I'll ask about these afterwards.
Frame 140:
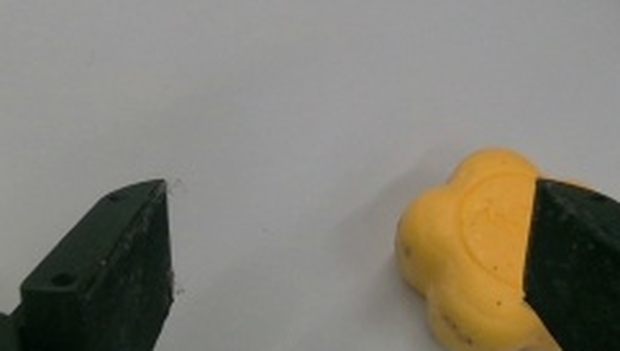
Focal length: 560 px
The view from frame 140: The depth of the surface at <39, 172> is 205 mm.
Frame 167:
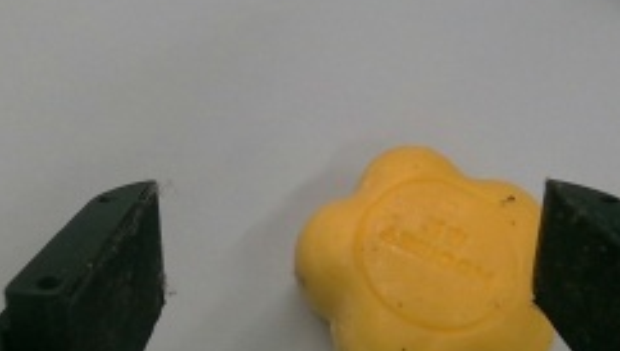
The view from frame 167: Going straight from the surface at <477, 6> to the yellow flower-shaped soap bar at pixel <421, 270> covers 132 mm.
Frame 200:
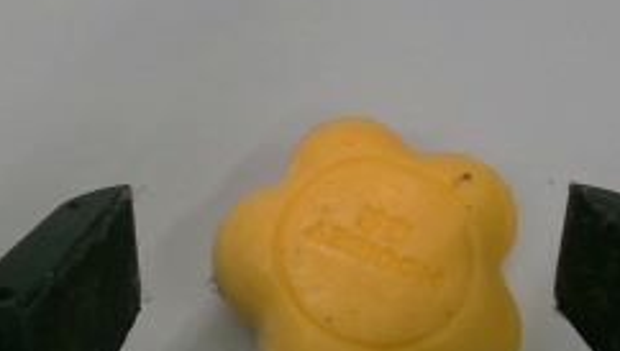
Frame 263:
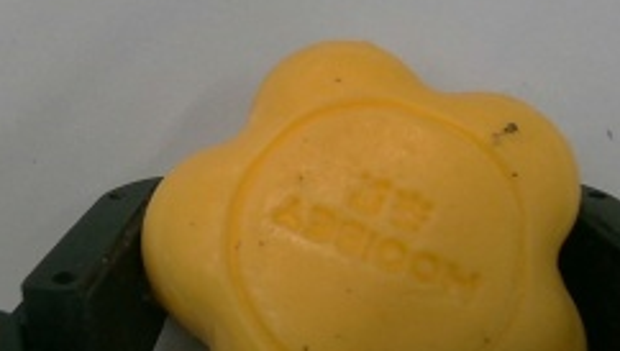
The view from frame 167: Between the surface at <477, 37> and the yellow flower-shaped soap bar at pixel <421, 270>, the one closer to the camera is the yellow flower-shaped soap bar at pixel <421, 270>.
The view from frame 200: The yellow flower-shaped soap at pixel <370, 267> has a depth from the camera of 108 mm.
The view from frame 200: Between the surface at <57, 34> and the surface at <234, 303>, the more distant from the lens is the surface at <57, 34>.
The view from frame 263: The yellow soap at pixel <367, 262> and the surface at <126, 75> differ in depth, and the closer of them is the yellow soap at pixel <367, 262>.
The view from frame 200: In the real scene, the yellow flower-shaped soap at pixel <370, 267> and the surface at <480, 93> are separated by 81 mm, point to point.
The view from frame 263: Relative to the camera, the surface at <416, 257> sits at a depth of 66 mm.
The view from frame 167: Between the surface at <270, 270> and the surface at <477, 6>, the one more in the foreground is the surface at <270, 270>.
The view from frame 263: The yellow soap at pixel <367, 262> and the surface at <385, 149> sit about 14 mm from each other.
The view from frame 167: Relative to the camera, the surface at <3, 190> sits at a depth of 175 mm.
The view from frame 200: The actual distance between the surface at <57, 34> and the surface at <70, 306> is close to 128 mm.
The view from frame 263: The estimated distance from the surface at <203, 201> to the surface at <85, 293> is 18 mm.
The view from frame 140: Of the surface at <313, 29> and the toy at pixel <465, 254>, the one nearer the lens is the toy at pixel <465, 254>.
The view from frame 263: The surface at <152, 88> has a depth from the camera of 118 mm.
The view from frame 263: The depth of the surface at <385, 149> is 68 mm.
